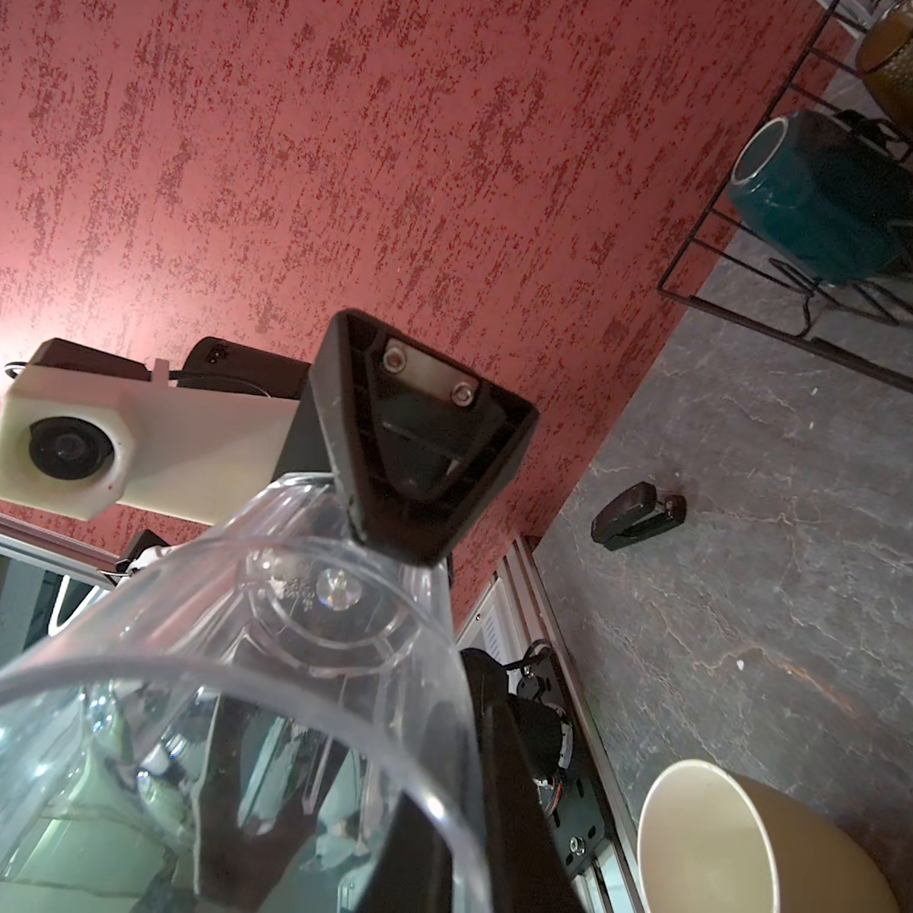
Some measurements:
Prompt: What size is the teal mug @ (821,192) along its longest edge?
1) 0.13 metres 2) 0.07 metres
Response: 1)

Prompt: What's the distance to the teal mug @ (821,192) from the camera position?
1) 0.19 metres 2) 0.35 metres
Response: 2)

